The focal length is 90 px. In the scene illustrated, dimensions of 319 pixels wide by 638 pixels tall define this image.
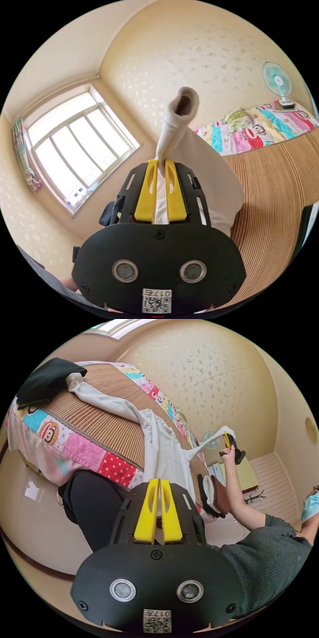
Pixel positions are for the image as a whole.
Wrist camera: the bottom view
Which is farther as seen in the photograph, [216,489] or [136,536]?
[216,489]

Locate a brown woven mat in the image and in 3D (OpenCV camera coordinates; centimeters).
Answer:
(109, 415), at (-19.8, -25.8, 27.8)

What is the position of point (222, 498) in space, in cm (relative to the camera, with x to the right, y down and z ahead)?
(60.3, 16.5, 78.2)

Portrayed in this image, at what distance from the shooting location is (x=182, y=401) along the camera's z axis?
114.3 cm

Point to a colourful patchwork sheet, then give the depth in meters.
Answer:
(83, 446), 0.192 meters

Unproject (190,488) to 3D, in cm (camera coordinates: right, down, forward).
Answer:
(20.5, 5.0, 61.1)

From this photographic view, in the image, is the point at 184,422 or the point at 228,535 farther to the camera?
the point at 228,535

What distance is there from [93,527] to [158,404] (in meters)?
1.00

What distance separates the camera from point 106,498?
24.1 cm

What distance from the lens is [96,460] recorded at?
221mm

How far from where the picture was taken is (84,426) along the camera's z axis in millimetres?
193

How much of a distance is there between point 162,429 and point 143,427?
0.14 metres

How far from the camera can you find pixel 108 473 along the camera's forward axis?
0.813 ft

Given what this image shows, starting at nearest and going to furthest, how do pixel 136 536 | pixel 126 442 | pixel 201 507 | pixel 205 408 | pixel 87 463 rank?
pixel 136 536, pixel 87 463, pixel 126 442, pixel 201 507, pixel 205 408

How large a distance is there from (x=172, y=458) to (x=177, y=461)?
0.05m

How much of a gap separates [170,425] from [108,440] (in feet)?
2.17

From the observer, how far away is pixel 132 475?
29.9cm

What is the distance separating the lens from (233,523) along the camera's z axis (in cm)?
174.5

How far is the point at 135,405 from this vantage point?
1.390ft
